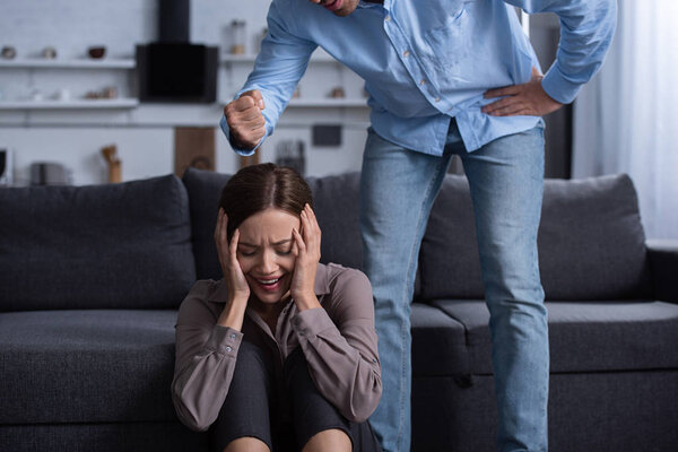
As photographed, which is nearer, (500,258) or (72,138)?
(500,258)

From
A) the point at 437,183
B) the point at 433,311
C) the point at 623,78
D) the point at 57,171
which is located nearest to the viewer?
the point at 437,183

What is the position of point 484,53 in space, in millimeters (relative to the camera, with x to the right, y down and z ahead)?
(308, -366, 1434)

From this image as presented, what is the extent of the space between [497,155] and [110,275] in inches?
47.8

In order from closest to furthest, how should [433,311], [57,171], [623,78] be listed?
[433,311], [623,78], [57,171]

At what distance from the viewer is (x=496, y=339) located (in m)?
1.43

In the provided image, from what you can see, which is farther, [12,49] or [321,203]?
[12,49]

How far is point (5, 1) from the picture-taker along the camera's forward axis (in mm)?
5727

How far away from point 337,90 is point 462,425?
176 inches

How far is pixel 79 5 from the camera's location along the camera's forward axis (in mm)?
5762

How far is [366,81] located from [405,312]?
1.74 feet

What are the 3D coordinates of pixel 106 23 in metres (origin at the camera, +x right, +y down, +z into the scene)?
(-1.99, -1.74, 5.79)

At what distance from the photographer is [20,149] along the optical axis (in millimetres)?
5652

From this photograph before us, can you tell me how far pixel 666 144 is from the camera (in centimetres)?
291

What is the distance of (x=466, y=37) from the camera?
55.5 inches

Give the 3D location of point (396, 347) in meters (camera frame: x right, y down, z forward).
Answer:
(0.12, 0.26, 1.45)

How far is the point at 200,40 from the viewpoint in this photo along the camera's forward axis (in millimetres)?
5895

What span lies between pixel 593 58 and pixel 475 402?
870 millimetres

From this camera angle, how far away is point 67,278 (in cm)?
200

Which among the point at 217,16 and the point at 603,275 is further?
the point at 217,16

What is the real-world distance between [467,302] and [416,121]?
78cm

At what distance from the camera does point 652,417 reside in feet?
5.76

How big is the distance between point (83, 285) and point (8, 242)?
0.26 meters
